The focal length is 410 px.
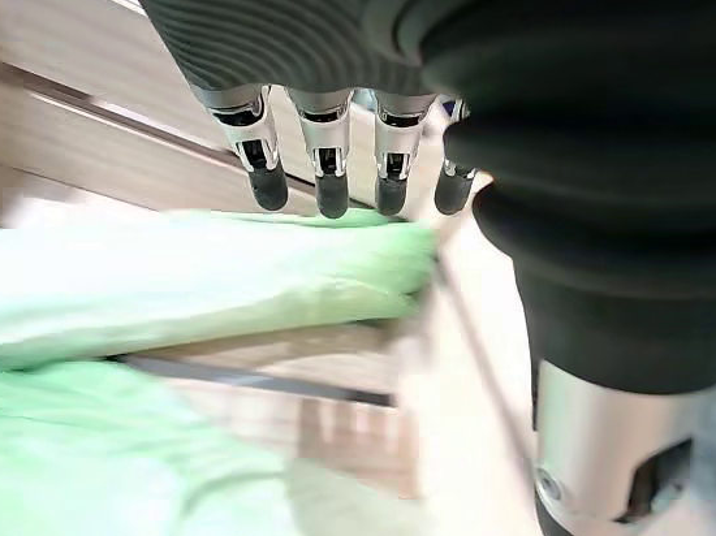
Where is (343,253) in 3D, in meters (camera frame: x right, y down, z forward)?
(-0.013, -0.012, 0.359)

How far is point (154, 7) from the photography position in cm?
8.0

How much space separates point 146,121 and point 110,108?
26 millimetres

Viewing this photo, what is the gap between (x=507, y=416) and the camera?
261 mm

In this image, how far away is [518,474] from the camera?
23.6 cm

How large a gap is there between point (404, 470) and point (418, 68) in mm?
297

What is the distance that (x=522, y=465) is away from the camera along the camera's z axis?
23.6cm

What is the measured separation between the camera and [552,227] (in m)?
0.061

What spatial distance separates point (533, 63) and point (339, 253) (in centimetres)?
30.8

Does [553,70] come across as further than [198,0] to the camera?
No

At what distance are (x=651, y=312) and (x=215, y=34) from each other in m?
0.089

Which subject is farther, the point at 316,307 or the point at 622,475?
the point at 316,307

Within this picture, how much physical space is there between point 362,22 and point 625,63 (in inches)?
1.62

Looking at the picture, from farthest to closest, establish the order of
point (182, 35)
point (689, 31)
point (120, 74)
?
point (120, 74) > point (182, 35) > point (689, 31)

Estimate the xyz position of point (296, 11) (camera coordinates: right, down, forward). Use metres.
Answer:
(-0.010, -0.043, 0.072)

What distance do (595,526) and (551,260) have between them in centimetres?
5.3

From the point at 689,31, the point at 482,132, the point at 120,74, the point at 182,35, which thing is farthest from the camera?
the point at 120,74

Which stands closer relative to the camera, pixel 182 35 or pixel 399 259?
pixel 182 35

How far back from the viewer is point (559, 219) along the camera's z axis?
0.199 ft

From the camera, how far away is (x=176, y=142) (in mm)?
356

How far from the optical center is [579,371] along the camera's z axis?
0.065 m

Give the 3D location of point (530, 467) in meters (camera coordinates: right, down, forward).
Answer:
(0.102, 0.118, 0.232)

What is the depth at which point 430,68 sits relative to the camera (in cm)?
6.6
